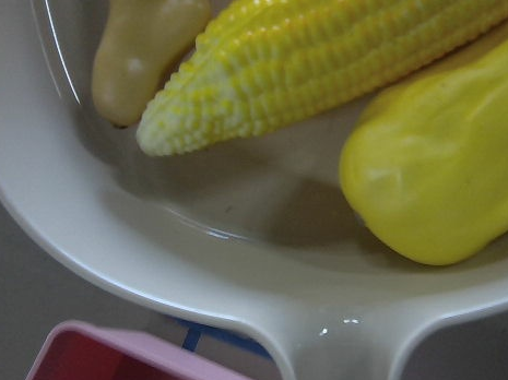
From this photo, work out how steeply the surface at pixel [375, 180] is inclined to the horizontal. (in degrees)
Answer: 29
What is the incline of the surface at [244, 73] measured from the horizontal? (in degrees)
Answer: 33
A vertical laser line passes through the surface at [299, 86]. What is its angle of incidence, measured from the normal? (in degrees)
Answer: 56
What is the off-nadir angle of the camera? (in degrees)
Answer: 15
